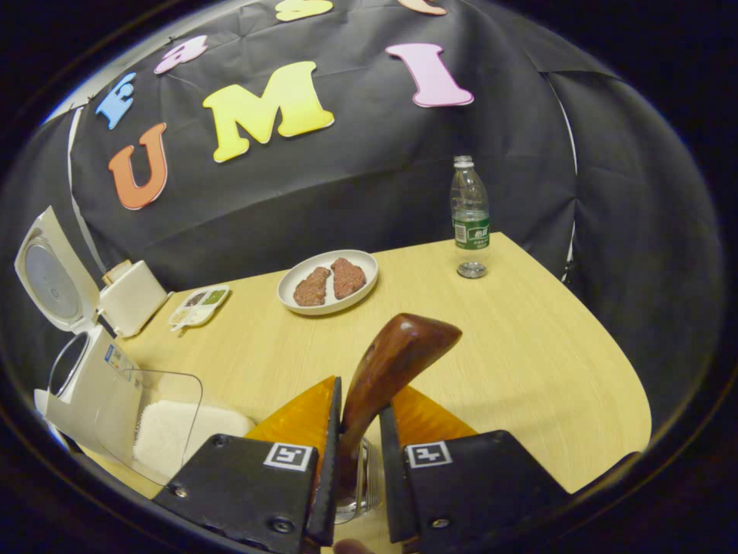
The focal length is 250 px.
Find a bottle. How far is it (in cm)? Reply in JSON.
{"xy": [470, 198], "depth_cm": 31.6}
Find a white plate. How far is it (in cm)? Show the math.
Pixel: (357, 256)
Edges: (279, 299), (377, 266)
Apparent size = √((377 - 279)² + (299 - 266)²) = 103 px
Actual size ≈ 20.4 cm
Distance = focal length · actual size / apparent size = 250 · 20.4 / 103 = 49.5 cm
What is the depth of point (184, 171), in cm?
54.4
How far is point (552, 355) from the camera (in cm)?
20.8
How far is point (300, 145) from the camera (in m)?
0.533
